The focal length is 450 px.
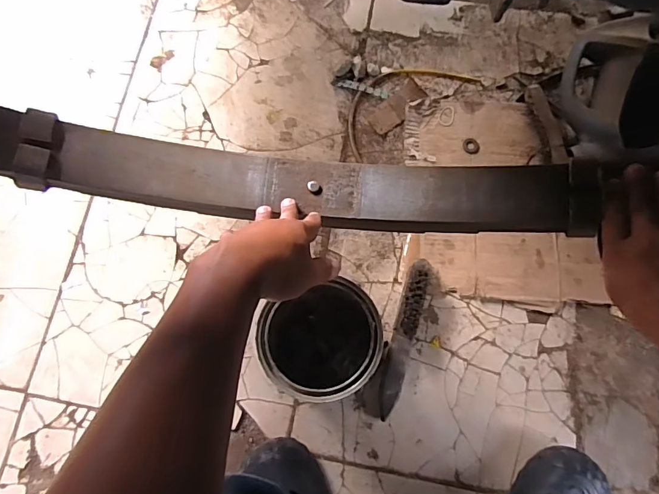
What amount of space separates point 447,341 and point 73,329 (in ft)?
1.90

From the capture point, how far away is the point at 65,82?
0.93m

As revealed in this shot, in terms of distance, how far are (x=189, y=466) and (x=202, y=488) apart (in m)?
0.01

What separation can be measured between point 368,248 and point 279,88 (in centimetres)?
32.9

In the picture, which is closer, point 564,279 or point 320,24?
point 564,279

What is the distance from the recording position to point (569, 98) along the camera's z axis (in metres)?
0.73

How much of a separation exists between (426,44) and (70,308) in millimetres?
750

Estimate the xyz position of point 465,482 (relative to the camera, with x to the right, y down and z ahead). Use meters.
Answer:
(0.187, 0.324, 0.613)

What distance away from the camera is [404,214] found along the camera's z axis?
46.2cm

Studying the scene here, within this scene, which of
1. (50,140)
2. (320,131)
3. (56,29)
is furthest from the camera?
(56,29)

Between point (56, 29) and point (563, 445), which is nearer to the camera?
point (563, 445)

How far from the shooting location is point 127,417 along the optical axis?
239 mm

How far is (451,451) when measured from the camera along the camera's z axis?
0.62 metres

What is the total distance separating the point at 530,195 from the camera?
0.44 m

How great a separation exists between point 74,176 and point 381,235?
1.441 ft

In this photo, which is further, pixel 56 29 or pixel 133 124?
pixel 56 29

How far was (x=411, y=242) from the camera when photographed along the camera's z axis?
71.1 centimetres

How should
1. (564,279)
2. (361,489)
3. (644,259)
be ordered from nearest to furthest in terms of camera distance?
(644,259)
(361,489)
(564,279)

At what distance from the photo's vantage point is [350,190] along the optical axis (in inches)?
18.61

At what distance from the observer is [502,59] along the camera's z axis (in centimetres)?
78.4

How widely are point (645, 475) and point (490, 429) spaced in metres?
0.22

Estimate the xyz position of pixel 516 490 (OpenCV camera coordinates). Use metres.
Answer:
(0.251, 0.326, 0.595)

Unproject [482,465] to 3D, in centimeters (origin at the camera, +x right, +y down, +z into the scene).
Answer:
(21.4, 30.5, 62.1)
